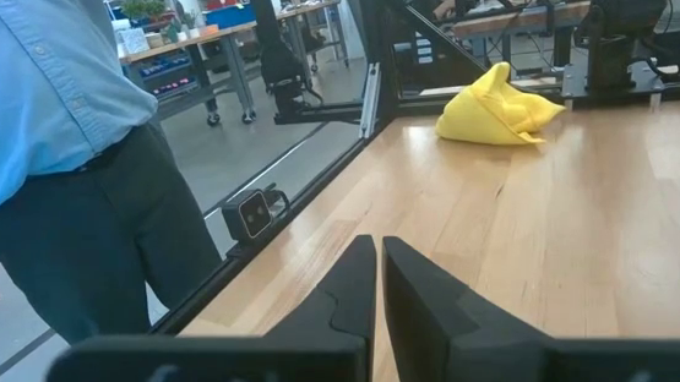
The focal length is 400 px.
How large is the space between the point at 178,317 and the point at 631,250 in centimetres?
40.4

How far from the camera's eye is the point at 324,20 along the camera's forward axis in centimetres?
402.3

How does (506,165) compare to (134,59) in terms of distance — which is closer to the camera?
(506,165)

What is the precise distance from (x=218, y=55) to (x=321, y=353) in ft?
15.300

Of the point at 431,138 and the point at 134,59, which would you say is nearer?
the point at 431,138

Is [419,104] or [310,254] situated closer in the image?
[310,254]

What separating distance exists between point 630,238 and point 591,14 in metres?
0.406

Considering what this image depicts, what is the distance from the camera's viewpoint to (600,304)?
0.289 m

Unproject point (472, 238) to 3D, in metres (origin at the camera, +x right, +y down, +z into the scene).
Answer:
(0.131, 0.047, 0.393)

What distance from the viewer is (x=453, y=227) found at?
417 millimetres

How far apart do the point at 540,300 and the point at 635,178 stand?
0.744ft

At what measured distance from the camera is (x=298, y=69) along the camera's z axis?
886mm

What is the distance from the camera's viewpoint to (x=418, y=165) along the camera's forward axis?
572 millimetres

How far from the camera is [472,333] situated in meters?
0.061

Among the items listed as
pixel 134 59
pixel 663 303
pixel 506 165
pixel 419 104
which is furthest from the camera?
pixel 134 59

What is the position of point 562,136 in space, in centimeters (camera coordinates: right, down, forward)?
(31.3, -7.6, 55.9)

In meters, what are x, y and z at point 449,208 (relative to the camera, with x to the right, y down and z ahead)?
(0.123, 0.020, 0.451)

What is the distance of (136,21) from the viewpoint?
3441 millimetres

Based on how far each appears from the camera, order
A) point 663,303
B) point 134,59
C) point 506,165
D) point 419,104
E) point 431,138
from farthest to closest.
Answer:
point 134,59
point 419,104
point 431,138
point 506,165
point 663,303

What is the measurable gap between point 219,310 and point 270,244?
4.35 inches

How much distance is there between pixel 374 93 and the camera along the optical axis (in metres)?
0.764

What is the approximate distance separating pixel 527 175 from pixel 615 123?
201mm

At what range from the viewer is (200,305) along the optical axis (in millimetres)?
384
